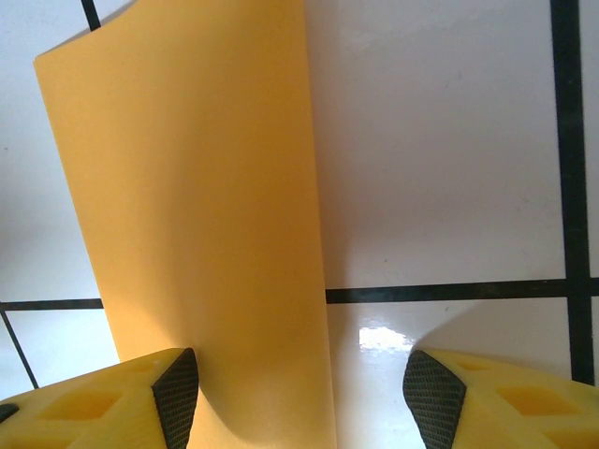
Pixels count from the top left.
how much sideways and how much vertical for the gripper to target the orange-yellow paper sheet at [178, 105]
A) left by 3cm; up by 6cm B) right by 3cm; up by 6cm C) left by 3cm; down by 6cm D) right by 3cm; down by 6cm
A
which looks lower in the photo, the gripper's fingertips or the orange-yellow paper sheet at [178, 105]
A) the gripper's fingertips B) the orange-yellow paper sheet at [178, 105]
A
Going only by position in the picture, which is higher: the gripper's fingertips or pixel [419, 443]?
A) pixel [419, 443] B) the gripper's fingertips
B
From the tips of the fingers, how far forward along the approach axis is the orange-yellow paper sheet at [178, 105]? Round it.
2cm.
